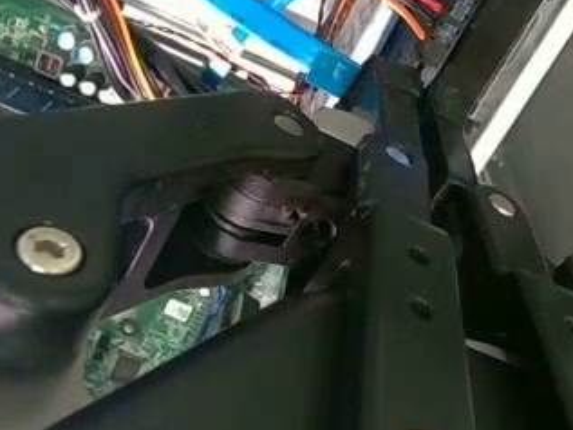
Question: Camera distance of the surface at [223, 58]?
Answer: I'd say 27.2 centimeters.

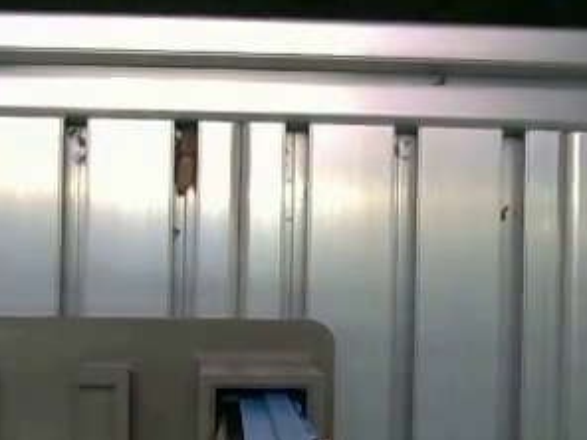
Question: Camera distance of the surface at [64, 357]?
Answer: I'd say 26.5 centimeters.

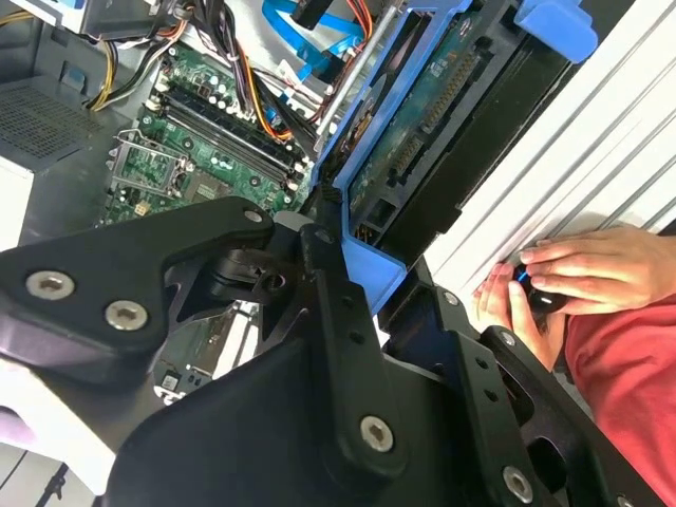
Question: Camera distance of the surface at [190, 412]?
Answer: I'd say 6.1 centimeters.

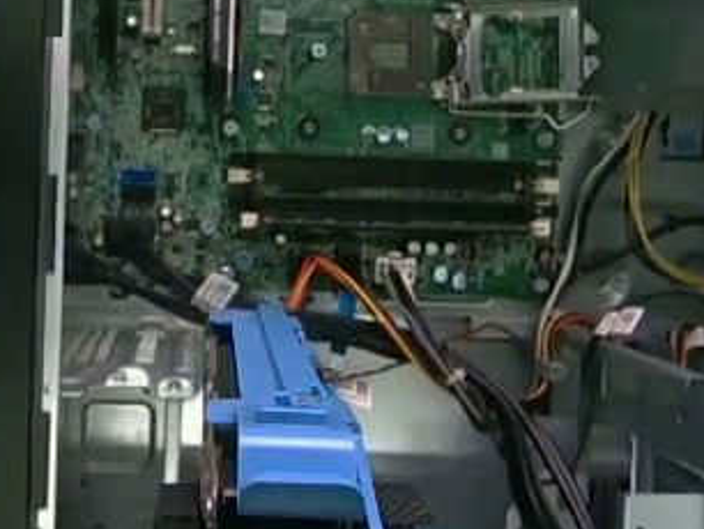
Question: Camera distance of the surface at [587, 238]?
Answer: I'd say 48.4 centimeters.

